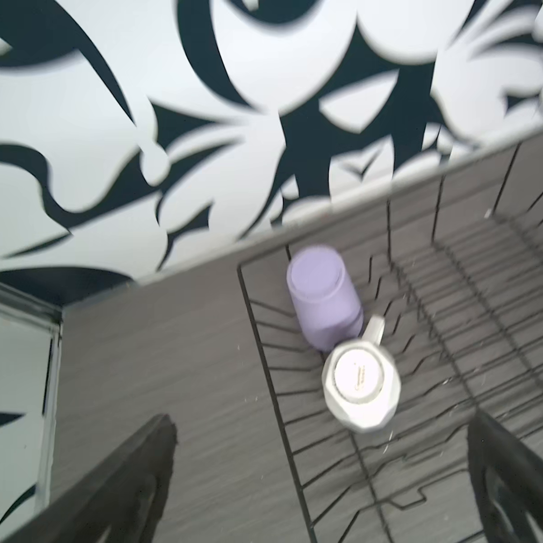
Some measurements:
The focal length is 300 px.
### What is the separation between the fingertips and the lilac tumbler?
roughly 19cm

